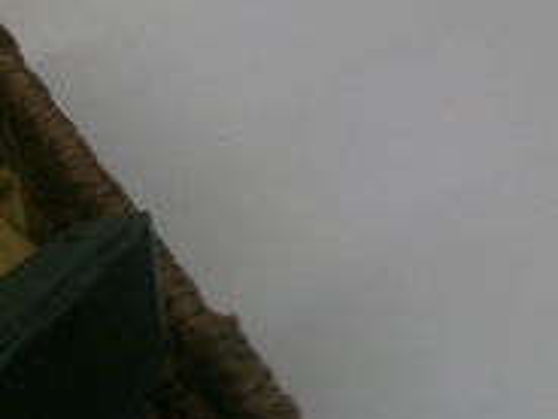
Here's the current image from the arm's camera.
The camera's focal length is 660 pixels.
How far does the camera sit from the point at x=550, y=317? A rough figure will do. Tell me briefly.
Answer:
Maybe 23 centimetres.
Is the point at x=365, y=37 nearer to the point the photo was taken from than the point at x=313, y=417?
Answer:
Nope.
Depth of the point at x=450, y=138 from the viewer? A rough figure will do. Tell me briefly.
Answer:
Looks like 29 centimetres.
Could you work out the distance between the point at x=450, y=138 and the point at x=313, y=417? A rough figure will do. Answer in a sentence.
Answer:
It's about 14 centimetres.
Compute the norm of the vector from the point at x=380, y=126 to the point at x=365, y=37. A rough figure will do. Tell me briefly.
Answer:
Roughly 6 centimetres.
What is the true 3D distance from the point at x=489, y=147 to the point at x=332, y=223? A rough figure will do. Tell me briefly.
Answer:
8 centimetres or so.
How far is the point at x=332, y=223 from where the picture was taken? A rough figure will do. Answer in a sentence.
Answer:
It's about 26 centimetres away.
